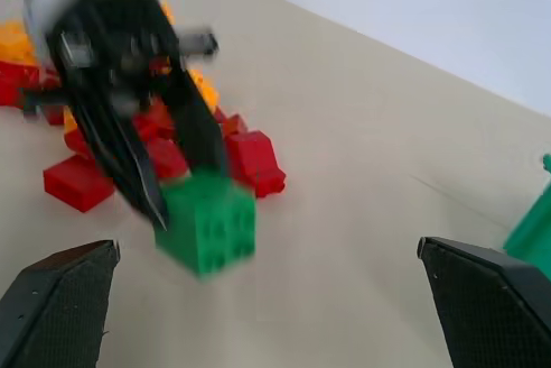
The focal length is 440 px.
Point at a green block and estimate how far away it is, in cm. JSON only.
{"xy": [209, 222], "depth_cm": 18.8}
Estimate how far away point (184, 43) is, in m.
0.209
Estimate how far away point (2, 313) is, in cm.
6.6
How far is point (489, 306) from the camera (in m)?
0.075
